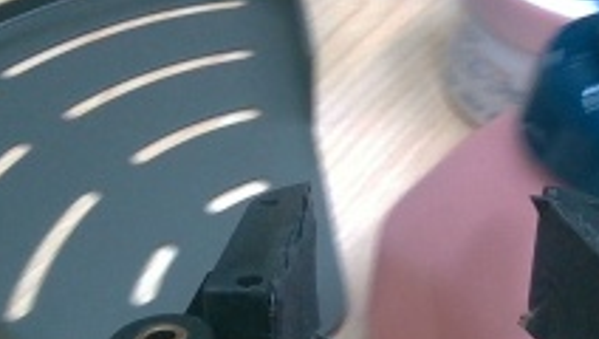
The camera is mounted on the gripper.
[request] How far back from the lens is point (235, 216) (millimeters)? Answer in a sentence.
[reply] The camera is separated from point (235, 216) by 242 millimeters.
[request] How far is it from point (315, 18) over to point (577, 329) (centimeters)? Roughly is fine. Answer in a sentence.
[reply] In the real scene, point (315, 18) and point (577, 329) are separated by 27 centimeters, point to point.
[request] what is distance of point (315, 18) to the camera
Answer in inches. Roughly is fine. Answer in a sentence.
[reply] The depth of point (315, 18) is 13 inches.
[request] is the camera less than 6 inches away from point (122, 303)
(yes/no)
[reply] no
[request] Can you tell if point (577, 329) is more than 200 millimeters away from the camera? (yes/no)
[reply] no
